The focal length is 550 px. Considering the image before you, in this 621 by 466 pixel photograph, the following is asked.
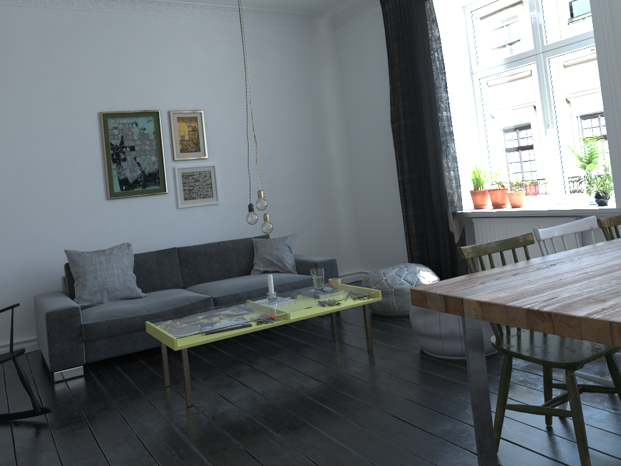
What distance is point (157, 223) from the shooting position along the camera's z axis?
5304mm

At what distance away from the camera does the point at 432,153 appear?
503cm

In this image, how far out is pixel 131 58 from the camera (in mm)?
5127

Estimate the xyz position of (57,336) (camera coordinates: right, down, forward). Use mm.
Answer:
(-1710, 690, 3829)

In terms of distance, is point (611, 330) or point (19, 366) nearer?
point (611, 330)

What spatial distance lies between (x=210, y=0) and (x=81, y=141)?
187cm

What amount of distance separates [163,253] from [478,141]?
3.17 meters

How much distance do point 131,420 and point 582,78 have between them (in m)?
4.06

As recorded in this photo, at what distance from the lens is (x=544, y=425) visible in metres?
2.50

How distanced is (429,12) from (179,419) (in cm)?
387

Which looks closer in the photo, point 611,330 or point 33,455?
point 611,330

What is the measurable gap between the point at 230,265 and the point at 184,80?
1911 mm

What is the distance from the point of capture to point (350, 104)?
20.5 ft

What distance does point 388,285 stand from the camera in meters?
4.60

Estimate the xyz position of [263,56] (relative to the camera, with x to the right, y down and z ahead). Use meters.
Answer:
(-0.52, -1.92, 5.84)

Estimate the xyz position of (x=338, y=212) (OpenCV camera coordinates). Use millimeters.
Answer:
(320, -244, 6362)

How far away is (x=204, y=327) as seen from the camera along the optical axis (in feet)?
34.7

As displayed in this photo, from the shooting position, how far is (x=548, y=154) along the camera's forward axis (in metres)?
4.72

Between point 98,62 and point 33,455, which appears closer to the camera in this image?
point 33,455

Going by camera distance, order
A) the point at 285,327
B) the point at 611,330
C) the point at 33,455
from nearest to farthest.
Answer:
1. the point at 611,330
2. the point at 33,455
3. the point at 285,327

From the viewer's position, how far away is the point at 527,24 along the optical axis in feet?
15.4

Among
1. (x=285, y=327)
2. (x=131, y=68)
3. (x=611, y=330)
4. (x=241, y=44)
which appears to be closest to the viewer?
(x=611, y=330)

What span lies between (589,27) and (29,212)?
4.88 meters
